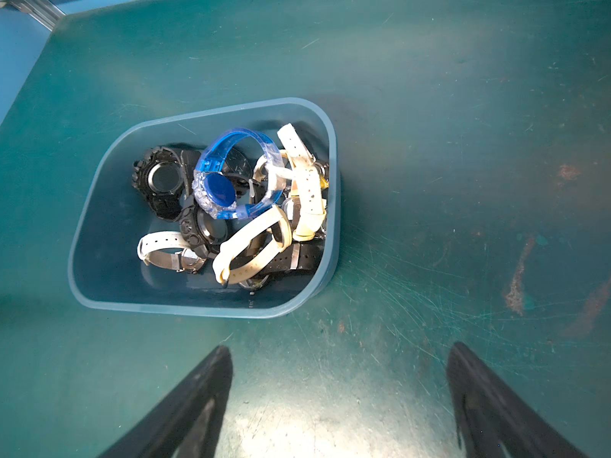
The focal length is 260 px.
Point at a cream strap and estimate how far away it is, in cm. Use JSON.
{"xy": [230, 275], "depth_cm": 22.1}
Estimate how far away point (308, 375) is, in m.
0.215
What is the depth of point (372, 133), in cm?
26.6
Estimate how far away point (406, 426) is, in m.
0.190
